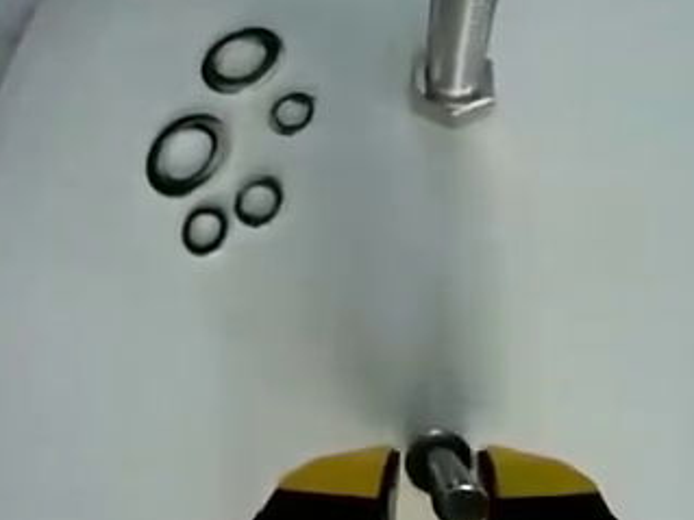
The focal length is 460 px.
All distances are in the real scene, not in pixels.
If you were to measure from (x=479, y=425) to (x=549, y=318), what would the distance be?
4.0 cm

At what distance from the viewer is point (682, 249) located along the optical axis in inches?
5.23

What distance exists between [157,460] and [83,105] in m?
0.159

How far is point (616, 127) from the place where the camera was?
0.490 feet

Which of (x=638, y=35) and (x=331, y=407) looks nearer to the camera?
(x=331, y=407)

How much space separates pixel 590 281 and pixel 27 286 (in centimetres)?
21.7

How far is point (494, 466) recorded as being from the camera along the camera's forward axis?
0.094 meters

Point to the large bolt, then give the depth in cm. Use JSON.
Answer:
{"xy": [455, 20], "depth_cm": 11.6}

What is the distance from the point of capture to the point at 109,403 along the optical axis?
0.468ft

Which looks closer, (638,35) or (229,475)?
(229,475)

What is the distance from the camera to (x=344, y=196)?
154mm

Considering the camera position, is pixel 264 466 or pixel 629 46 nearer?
pixel 264 466

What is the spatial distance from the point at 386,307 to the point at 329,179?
4.8cm

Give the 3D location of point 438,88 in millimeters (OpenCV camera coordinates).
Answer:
(30, -58, 146)

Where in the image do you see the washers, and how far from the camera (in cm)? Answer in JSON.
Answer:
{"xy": [186, 153], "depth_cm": 16.7}

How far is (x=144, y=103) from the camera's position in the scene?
17.9cm

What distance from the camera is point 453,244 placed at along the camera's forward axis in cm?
14.4

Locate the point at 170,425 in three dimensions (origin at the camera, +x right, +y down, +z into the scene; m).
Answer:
(-0.060, 0.054, 0.138)

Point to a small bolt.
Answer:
(444, 481)

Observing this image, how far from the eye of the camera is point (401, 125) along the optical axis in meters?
0.159
